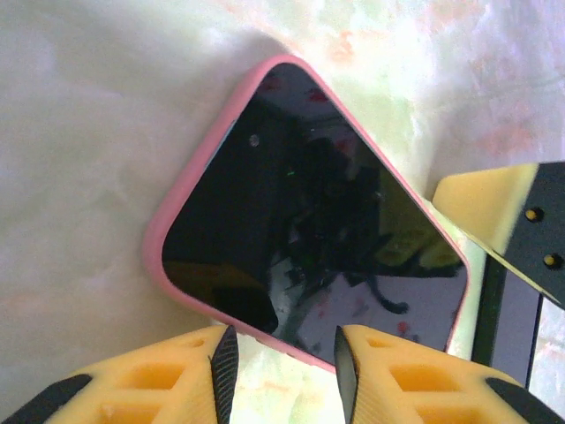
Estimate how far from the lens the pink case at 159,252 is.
8.1 cm

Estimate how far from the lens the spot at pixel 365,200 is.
12.1 cm

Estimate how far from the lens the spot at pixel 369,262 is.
12.5 cm

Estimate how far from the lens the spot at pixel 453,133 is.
17.6 cm

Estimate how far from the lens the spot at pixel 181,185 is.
8.6 cm

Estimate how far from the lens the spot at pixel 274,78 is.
9.5 cm

